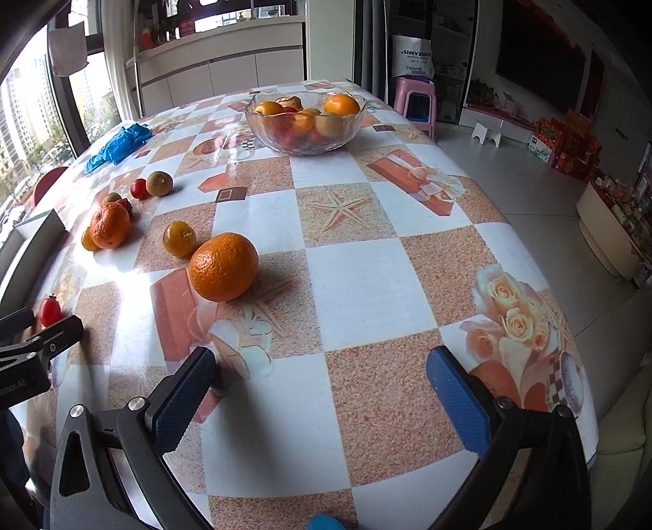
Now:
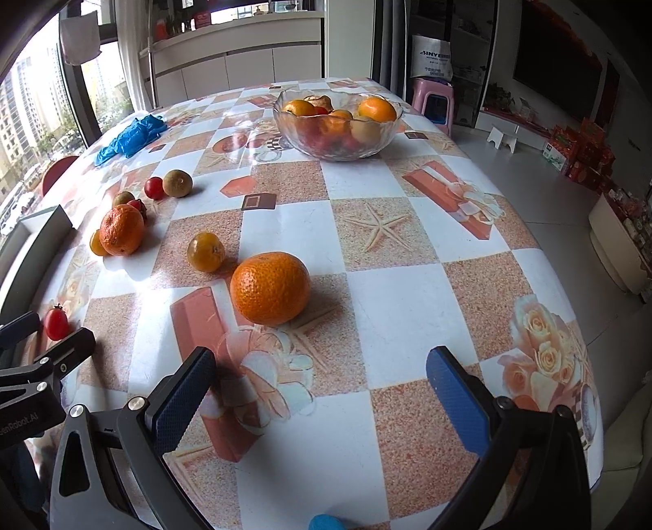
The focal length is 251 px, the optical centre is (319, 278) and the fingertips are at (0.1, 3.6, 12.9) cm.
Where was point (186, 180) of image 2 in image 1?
[167, 180]
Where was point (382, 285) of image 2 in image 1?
[338, 258]
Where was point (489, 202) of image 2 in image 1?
[452, 183]
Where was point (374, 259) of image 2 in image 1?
[332, 236]
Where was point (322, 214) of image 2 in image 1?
[287, 201]
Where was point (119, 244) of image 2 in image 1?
[107, 237]
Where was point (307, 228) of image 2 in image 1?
[272, 213]
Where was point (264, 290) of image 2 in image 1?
[214, 267]
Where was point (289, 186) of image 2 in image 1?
[259, 179]
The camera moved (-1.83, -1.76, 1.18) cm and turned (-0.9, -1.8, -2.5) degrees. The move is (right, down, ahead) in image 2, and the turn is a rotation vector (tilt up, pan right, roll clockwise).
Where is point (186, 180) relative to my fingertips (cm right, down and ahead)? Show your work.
In image 1: (167, 180)
Lens distortion: too large to triangulate
Depth: about 18.1 cm
Right of the camera: about -11.4 cm
Down from the camera: about -8.4 cm
From the fingertips = (right, down, depth) - fingertips = (-11.4, -8.4, 18.1) - (0.1, 3.6, 12.9) = (-11.5, -12.0, 5.2) cm
Would closing now pinch that exact spot? no
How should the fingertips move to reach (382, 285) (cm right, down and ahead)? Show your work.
In image 1: (338, 258)
Lens distortion: small
With the camera's turn undone = (338, 258) rotated by (0.9, 1.8, 2.5) degrees = (347, 255)
Shift in x = 347 - 382 = -35 px
Pixels from centre = 347 - 319 = 28 px
Depth = (focal length * move right - pixels from centre * move ahead) / shift = (251 * (-1.83) - 28 * 1.18) / (-35) = (-459.33 - 33.04) / (-35) = -492.37 / (-35) = 14.1 cm
Right of the camera = (x - centre x) * depth / focal length = (382 - 319) * 14.1 / 251 = 3.5 cm
Down from the camera = (y - centre y) * depth / focal length = (285 - 278) * 14.1 / 251 = 0.4 cm
From the fingertips = (right, down, depth) - fingertips = (3.5, 0.4, 14.1) - (0.1, 3.6, 12.9) = (3.4, -3.2, 1.2) cm
Would closing now pinch that exact spot? no
